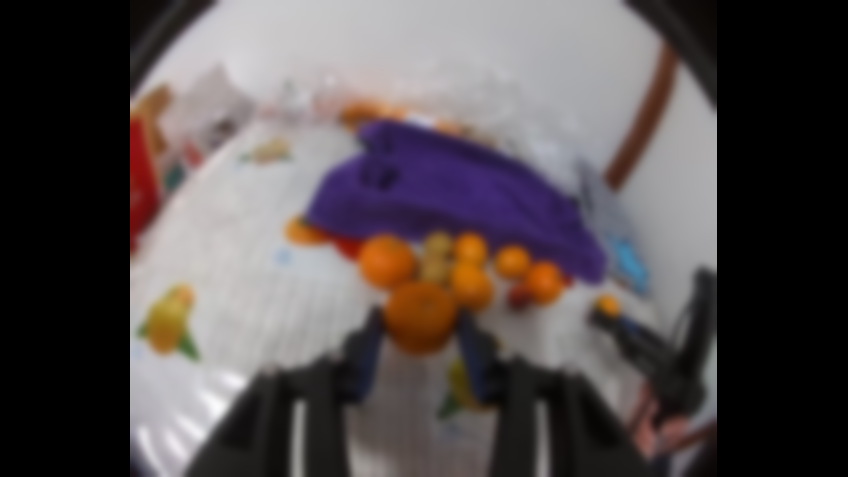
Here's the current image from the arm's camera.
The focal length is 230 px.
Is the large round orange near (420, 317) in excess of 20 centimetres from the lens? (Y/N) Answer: N
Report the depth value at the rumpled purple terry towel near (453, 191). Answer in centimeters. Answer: 27.1
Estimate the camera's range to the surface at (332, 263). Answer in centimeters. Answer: 16.4
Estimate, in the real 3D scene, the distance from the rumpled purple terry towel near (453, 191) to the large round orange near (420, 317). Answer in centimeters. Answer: 20.4
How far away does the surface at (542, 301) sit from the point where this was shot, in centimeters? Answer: 18.5
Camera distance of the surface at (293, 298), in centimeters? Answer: 13.6
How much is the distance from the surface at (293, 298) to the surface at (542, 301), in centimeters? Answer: 20.8
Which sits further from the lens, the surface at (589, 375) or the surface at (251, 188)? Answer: surface at (251, 188)
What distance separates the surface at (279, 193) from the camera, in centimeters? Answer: 19.2
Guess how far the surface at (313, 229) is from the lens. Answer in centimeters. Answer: 17.6
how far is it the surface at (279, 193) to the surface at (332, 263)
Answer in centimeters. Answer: 10.7
